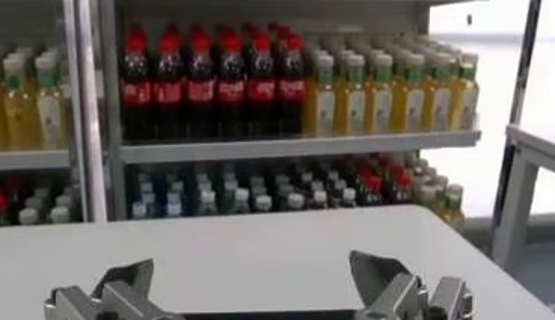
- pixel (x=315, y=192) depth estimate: 49.3 inches
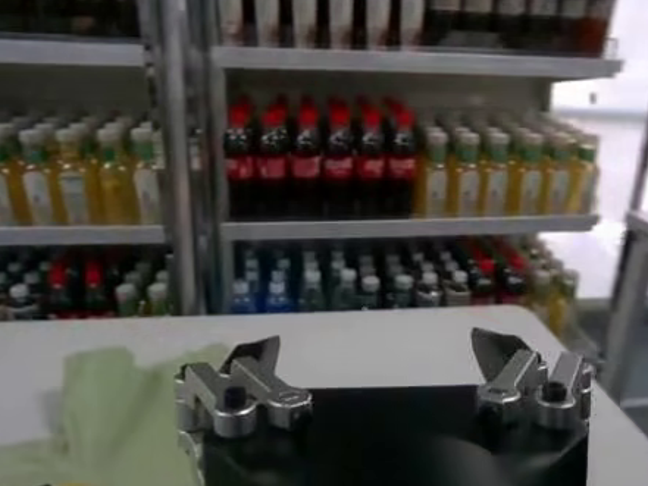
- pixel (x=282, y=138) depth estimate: 41.3 inches
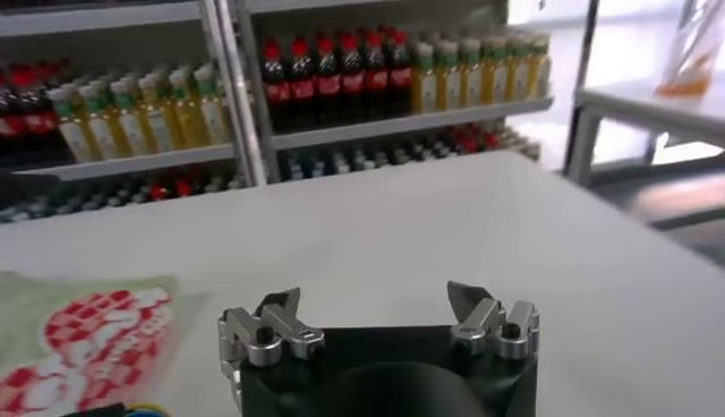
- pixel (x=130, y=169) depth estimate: 40.8 inches
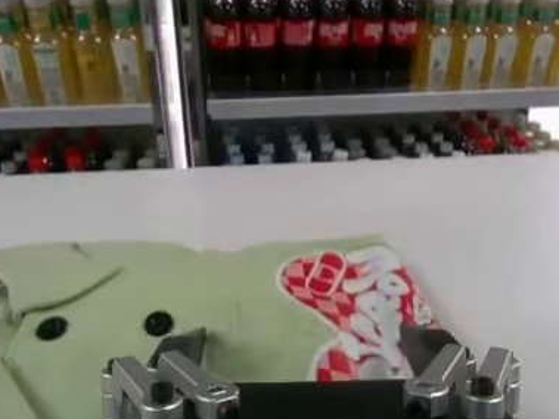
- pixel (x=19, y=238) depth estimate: 14.8 inches
